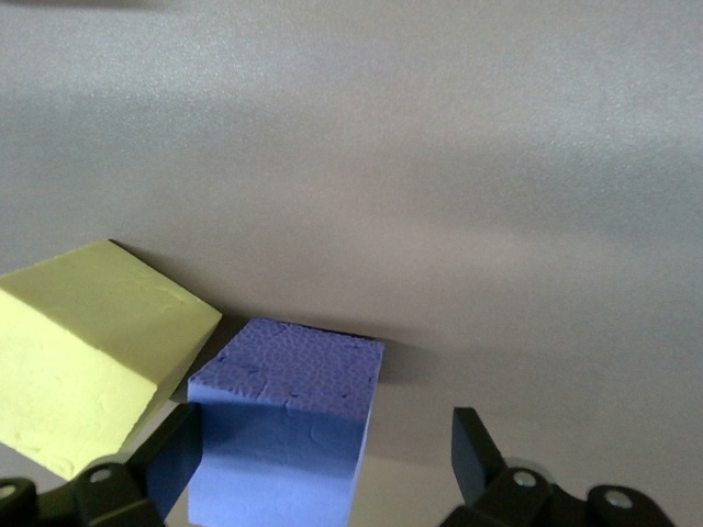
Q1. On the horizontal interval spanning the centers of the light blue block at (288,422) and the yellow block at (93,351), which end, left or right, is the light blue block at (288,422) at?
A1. Right

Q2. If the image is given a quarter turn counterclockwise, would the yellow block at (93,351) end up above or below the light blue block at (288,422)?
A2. Below

